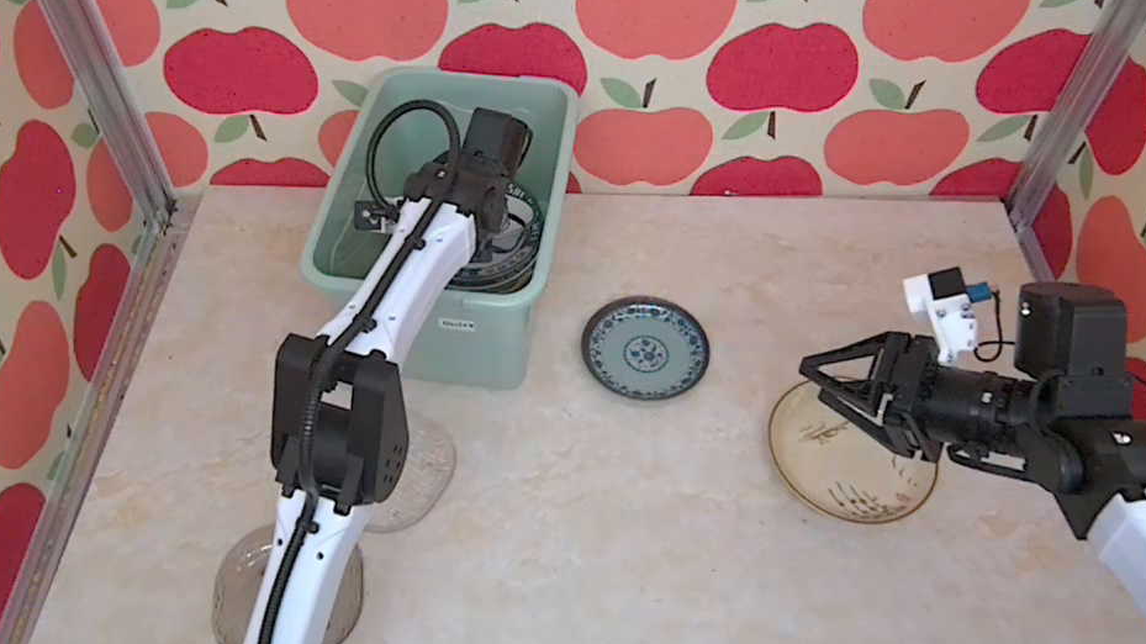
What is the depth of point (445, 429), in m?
1.020
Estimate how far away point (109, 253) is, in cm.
115.2
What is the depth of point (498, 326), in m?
0.934
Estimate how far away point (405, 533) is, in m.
0.936
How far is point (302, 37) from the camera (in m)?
1.091
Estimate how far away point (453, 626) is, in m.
0.874
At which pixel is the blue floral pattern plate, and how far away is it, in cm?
(633, 348), 107.4 cm
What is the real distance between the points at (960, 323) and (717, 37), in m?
0.519
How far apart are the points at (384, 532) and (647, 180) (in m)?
0.607
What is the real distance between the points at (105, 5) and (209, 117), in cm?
17.9
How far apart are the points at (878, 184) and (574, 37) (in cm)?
48.9
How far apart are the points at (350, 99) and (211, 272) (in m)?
0.289
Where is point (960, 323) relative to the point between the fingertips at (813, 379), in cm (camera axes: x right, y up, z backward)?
10.4, 4.8, 4.1
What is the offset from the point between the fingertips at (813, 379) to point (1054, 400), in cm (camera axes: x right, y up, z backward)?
11.0, 0.3, 16.1
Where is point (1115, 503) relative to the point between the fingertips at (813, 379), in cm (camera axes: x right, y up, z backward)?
10.8, -4.9, 22.9
